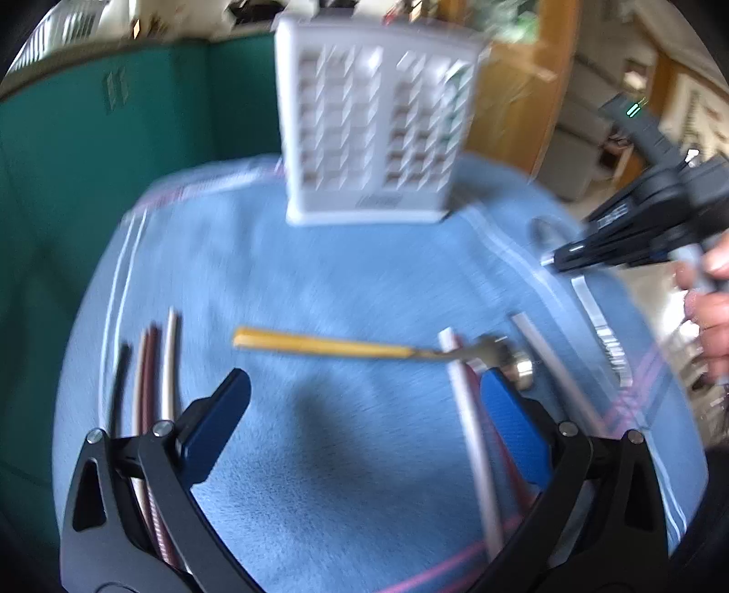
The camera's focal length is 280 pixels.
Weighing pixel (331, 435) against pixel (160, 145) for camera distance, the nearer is pixel (331, 435).
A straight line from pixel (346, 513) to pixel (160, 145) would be 100.3 cm long.
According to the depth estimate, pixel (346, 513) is 9.3 cm from the camera.
